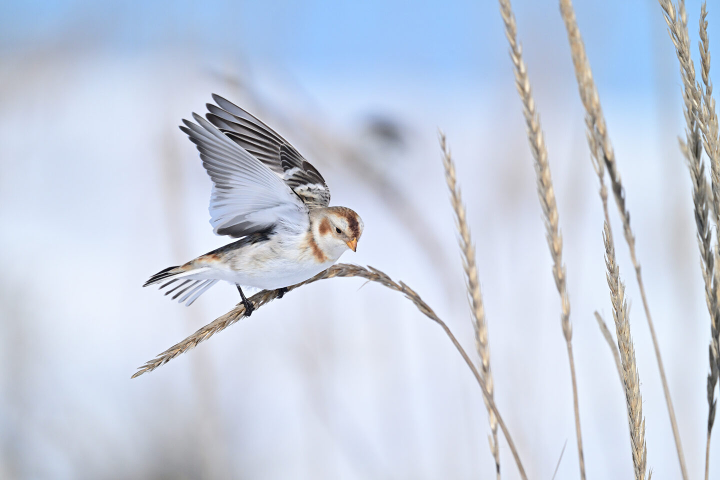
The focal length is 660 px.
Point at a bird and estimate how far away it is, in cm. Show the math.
Location: (259, 211)
Endpoints: (235, 105), (279, 295)
Size in the image = √((279 − 235)² + (295 − 105)²) = 195 px
Physical size ≈ 14.1 cm
Distance from the camera = focal length × physical size ÷ size in the image = 660 × 14.1 ÷ 195 = 47.7 cm
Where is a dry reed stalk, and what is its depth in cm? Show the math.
Location: (610, 343)
Endpoints: (596, 311), (622, 382)
Size in the image = √((622 − 596)² + (382 − 311)²) = 76 px
Physical size ≈ 4.8 cm
Distance from the camera = focal length × physical size ÷ size in the image = 660 × 4.8 ÷ 76 = 41.7 cm
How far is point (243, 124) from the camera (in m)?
0.613
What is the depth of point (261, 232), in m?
0.492
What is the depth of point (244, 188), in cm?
45.2
